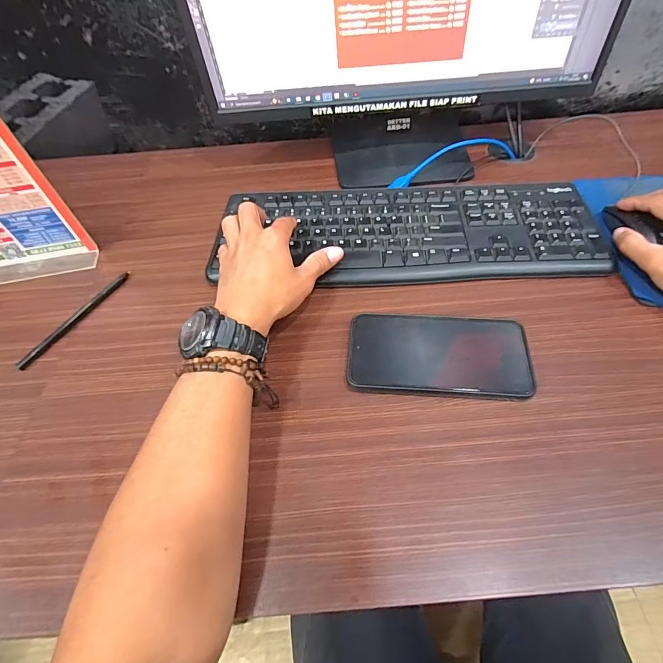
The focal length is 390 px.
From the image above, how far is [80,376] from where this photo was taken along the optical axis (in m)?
0.383

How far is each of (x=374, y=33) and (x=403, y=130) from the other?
0.511ft

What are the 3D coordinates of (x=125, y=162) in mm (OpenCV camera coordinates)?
(-317, -264, 600)

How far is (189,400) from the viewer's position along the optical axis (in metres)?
0.284

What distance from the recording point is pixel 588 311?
0.374 metres

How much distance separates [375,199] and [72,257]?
0.382 m

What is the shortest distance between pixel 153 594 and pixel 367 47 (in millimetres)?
534

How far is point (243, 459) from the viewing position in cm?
29.0

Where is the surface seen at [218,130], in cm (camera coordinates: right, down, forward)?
(-18.3, -33.4, 62.5)

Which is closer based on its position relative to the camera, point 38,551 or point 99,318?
point 38,551

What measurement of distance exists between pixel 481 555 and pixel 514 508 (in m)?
0.042

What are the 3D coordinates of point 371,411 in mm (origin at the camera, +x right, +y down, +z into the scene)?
(36, 67, 340)

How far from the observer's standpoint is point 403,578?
0.898 feet

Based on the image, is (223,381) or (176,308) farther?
(176,308)

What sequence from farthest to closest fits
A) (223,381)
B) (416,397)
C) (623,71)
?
(623,71), (416,397), (223,381)

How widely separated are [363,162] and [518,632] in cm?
64.3

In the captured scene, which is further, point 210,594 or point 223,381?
point 223,381

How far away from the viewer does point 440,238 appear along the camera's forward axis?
423 mm

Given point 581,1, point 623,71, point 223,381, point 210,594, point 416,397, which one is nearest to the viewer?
point 210,594

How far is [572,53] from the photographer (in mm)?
436

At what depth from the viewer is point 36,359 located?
404 mm

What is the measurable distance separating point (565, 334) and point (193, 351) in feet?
1.104

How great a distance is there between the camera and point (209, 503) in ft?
0.838
